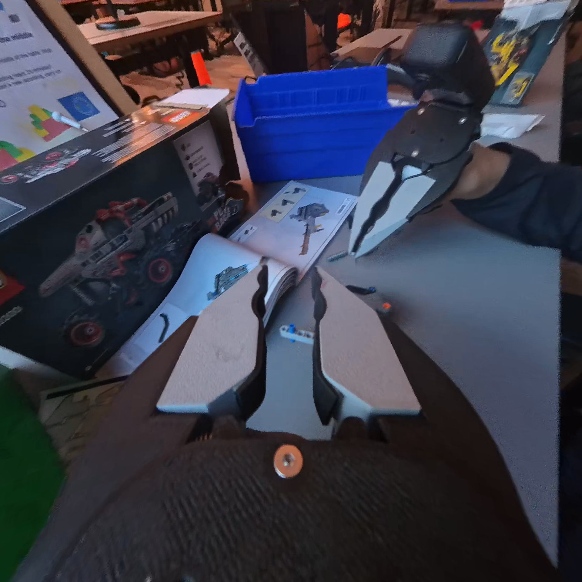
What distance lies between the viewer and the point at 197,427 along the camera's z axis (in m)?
0.060

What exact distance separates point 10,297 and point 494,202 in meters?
0.465

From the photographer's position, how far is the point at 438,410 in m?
0.063

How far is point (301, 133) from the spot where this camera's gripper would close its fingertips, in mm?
305

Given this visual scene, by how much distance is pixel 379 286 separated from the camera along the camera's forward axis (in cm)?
28.4

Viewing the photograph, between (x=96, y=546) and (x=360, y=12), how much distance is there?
5438mm

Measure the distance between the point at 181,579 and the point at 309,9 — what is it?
3628 mm

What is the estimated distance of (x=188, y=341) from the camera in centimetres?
8.3

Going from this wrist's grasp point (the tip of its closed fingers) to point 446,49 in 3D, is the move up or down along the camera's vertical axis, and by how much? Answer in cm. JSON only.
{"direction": "up", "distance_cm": 14.0}

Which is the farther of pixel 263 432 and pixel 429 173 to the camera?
pixel 429 173

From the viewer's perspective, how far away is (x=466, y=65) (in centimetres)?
16.8

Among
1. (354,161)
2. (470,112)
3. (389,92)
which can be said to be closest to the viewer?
(470,112)

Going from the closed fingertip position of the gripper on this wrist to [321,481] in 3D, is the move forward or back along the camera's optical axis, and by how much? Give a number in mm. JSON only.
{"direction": "back", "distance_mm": 105}

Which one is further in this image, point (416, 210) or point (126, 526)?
point (416, 210)

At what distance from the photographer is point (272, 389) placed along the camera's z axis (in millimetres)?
222

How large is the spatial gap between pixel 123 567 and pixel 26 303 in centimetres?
21.1

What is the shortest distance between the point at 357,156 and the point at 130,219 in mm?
347

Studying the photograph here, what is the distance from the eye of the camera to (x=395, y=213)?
0.245 m

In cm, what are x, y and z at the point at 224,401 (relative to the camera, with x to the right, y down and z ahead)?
(-1.8, 3.0, 6.5)

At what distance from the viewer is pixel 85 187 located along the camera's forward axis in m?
0.179

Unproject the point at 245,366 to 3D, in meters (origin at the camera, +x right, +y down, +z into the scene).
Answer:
(-0.014, 0.023, 0.074)

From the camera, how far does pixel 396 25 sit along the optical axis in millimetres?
4151

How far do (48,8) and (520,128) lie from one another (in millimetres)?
732

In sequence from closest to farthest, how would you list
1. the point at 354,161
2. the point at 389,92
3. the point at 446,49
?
the point at 446,49 → the point at 354,161 → the point at 389,92

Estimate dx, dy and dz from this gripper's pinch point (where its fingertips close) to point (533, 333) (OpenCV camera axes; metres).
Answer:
(0.238, 0.057, 0.088)

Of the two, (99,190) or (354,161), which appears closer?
(99,190)

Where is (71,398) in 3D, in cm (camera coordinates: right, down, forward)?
(-20.3, 9.9, 22.6)
